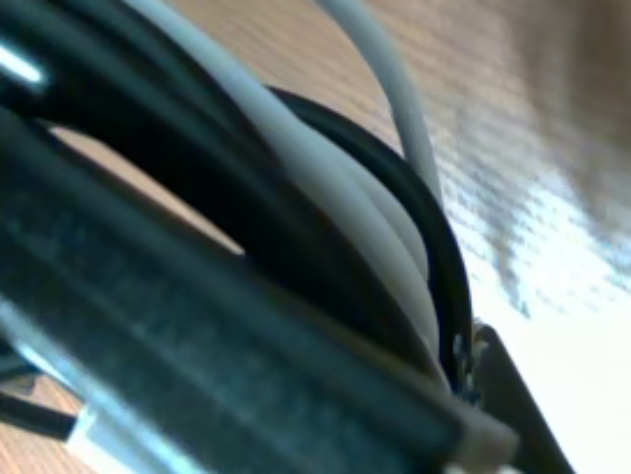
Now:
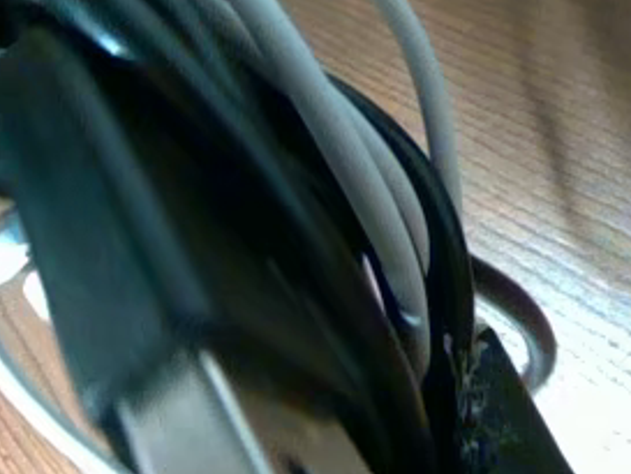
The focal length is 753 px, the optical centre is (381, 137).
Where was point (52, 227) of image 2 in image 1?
on the gripper
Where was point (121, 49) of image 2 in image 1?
moved
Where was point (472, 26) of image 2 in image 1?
out of view
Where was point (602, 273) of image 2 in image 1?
out of view
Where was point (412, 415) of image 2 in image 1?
on the gripper
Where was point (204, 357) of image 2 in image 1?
on the gripper
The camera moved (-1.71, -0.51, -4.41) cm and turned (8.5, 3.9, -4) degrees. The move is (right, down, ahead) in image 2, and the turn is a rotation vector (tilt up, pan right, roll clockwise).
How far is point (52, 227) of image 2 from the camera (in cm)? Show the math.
In image 1: it moves with the camera, so can't triangulate
Depth ≈ 6.5 cm
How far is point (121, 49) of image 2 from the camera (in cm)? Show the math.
In image 1: it moved, so can't triangulate
Depth ≈ 7.6 cm
